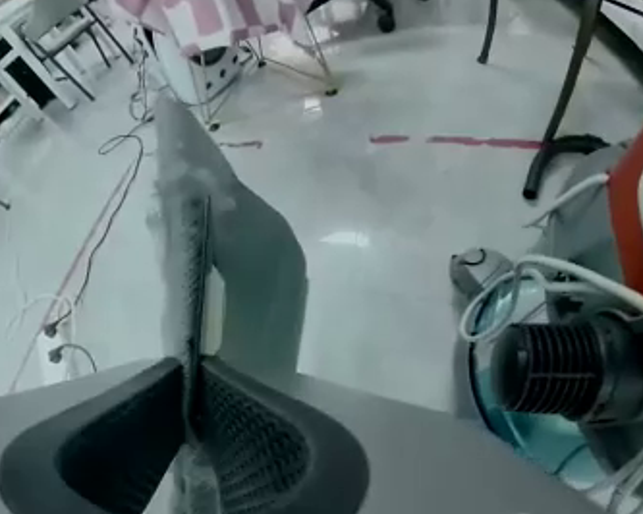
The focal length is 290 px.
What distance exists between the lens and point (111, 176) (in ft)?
2.786

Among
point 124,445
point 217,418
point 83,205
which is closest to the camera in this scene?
point 124,445

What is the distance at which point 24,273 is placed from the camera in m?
0.685

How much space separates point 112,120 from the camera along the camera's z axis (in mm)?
1057

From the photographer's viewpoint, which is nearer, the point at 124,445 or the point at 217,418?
the point at 124,445

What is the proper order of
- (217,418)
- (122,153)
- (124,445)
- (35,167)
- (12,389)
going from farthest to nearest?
(35,167)
(122,153)
(12,389)
(217,418)
(124,445)

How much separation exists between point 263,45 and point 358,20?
429mm

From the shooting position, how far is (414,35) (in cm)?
96.0

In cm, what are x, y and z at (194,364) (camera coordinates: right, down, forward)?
(-4.4, 4.1, 10.0)

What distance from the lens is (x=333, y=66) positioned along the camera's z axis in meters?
0.932

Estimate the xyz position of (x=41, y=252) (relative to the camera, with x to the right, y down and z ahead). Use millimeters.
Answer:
(-975, 20, 725)

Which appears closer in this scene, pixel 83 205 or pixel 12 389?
pixel 12 389

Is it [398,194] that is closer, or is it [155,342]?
[155,342]

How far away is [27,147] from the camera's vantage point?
3.868 feet

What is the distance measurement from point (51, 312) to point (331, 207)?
2.761ft

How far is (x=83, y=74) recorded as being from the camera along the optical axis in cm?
159.0

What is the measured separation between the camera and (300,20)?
533 mm

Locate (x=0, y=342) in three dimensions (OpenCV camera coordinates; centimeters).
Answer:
(-98.1, 34.6, 56.4)

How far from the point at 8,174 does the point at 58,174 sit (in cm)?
74.5

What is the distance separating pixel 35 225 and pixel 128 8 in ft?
3.137

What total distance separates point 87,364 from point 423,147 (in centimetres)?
97.1

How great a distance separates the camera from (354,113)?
80.8 centimetres

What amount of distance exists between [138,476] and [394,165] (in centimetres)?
73.1
